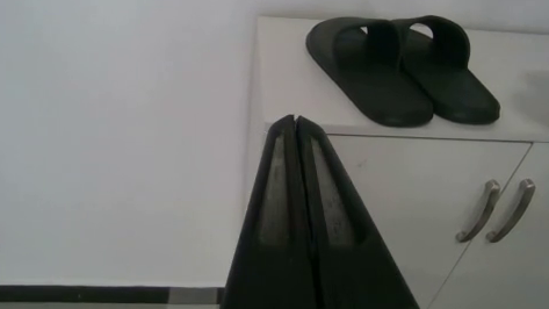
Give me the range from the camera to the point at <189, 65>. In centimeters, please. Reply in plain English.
Seen from the camera, the point at <189, 65> lies at a depth of 54.2 centimeters.
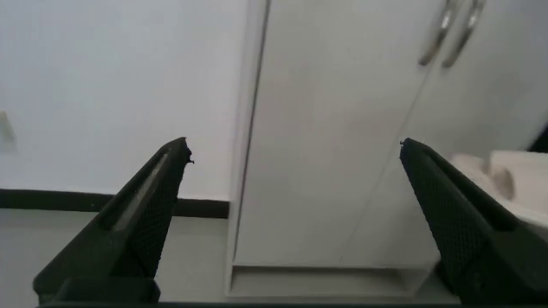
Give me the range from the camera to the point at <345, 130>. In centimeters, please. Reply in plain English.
Seen from the camera, the point at <345, 130> lies at a depth of 42.4 centimeters.
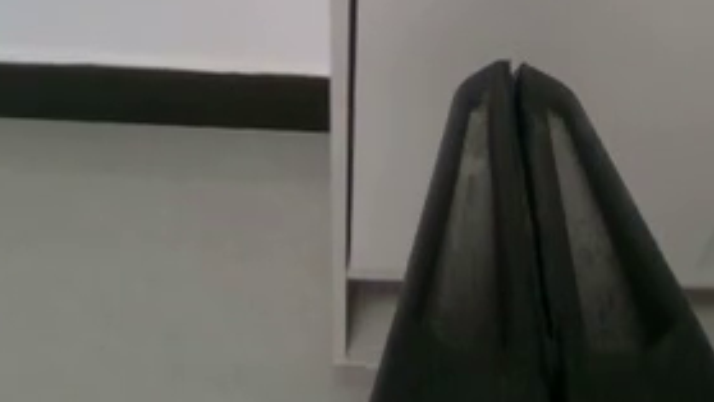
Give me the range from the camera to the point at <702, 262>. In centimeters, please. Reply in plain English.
Seen from the camera, the point at <702, 262> lies at a depth of 55.2 centimeters.
